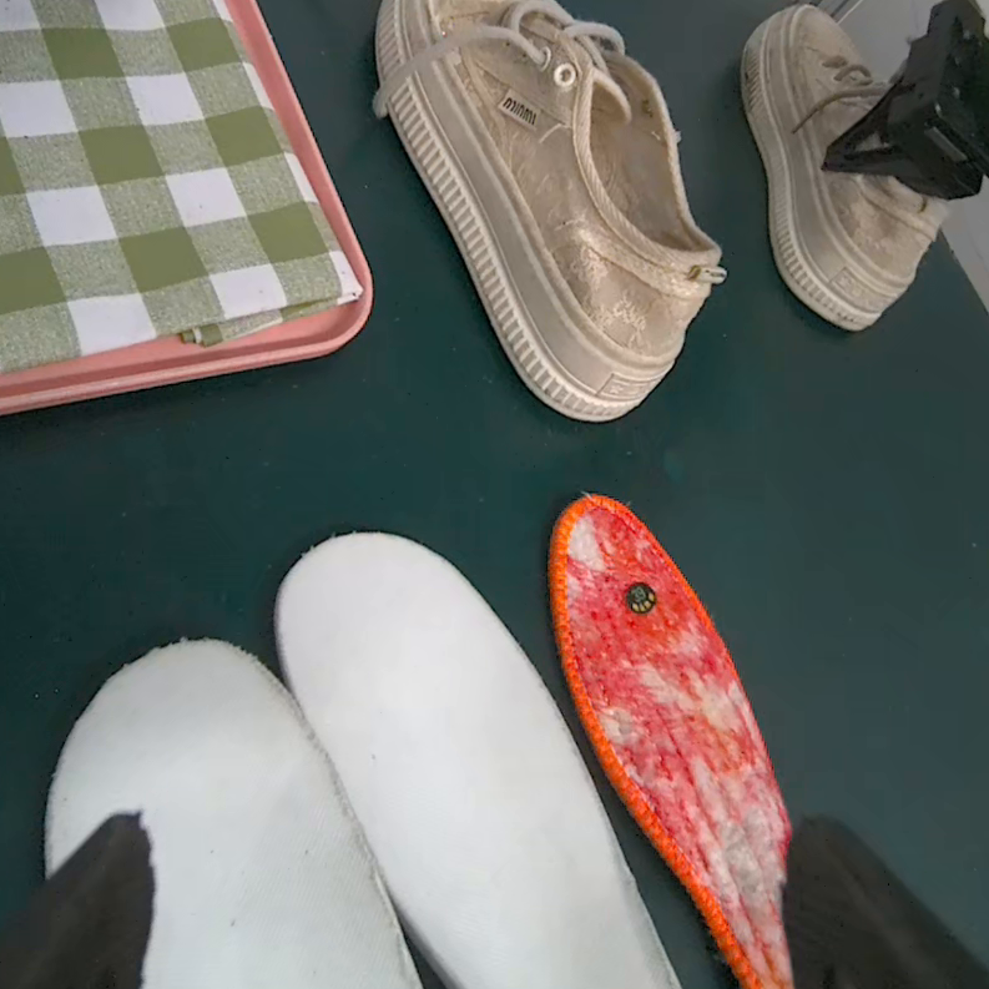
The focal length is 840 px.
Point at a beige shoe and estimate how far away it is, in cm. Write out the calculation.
Pixel: (514, 91)
Opposite edges: (433, 195), (651, 79)
Apparent size = sqrt((651 - 433)^2 + (195 - 79)^2) = 247 px
Actual size: about 10.4 cm
Depth = focal length * actual size / apparent size = 840 * 10.4 / 247 = 35.4 cm
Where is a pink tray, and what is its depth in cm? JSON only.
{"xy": [165, 362], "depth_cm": 28.4}
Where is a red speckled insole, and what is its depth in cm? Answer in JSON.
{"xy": [655, 684], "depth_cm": 31.3}
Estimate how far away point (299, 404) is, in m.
0.309
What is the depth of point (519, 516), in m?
0.333
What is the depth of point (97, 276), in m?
0.281
